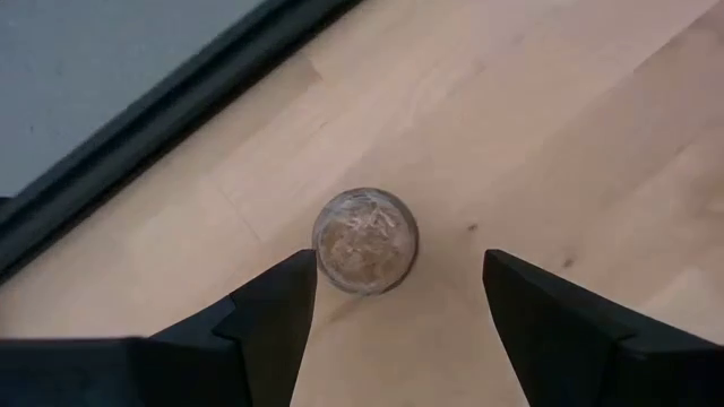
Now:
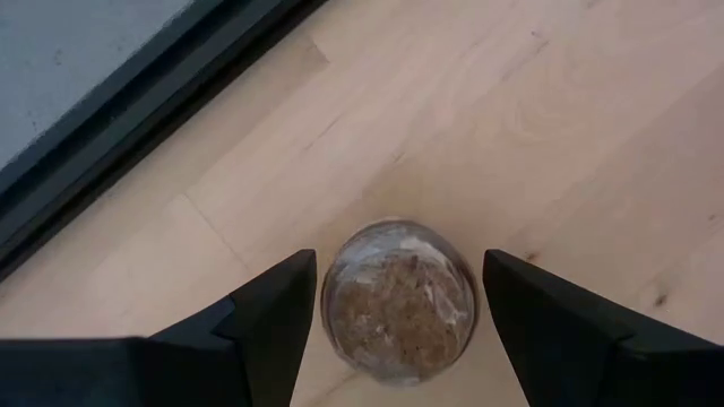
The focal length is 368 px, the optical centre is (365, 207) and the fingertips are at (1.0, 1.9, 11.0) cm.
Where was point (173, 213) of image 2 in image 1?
[199, 189]
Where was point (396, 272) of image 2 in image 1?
[362, 213]
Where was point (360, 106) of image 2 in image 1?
[344, 112]
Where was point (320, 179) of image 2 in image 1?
[313, 165]
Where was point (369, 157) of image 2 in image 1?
[350, 150]
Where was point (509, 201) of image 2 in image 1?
[455, 185]
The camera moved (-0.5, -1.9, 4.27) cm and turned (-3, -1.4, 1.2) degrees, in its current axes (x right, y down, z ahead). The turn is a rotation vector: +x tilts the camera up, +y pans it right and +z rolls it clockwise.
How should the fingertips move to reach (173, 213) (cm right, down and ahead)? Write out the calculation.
Same point in image 1: (199, 189)
Lens distortion: small
Corrected for the turn = (199, 189) rotated by (3, 1.4, -1.2) degrees = (209, 173)
Parallax in y = 173 - 213 = -40 px
Pixels from centre = 173 - 207 = -34 px
Depth = (focal length * move down - pixels from centre * move ahead) / parallax = (368 * (-1.9) - (-34) * 4.27) / (-40) = (-699.2 - (-145.18)) / (-40) = -554.02 / (-40) = 13.9 cm
Right of the camera = (x - centre x) * depth / focal length = (173 - 365) * 13.9 / 368 = -7.3 cm
Down from the camera = (y - centre y) * depth / focal length = (213 - 207) * 13.9 / 368 = 0.2 cm
Offset = (right, down, depth) - fingertips = (-7.3, 0.2, 13.9) - (1.0, 1.9, 11.0) = (-8.3, -1.7, 2.9) cm
Between the fingers? no
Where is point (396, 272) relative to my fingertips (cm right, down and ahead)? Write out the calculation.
Same point in image 1: (362, 213)
Lens distortion: small
Corrected for the turn = (362, 213) rotated by (3, 1.4, -1.2) degrees = (371, 194)
Parallax in y = 194 - 272 = -78 px
Pixels from centre = 194 - 207 = -13 px
Depth = (focal length * move down - pixels from centre * move ahead) / parallax = (368 * (-1.9) - (-13) * 4.27) / (-78) = (-699.2 - (-55.51)) / (-78) = -643.69 / (-78) = 8.3 cm
Right of the camera = (x - centre x) * depth / focal length = (396 - 365) * 8.3 / 368 = 0.7 cm
Down from the camera = (y - centre y) * depth / focal length = (272 - 207) * 8.3 / 368 = 1.5 cm
Offset = (right, down, depth) - fingertips = (0.7, 1.5, 8.3) - (1.0, 1.9, 11.0) = (-0.3, -0.4, -2.7) cm
Between the fingers? maybe
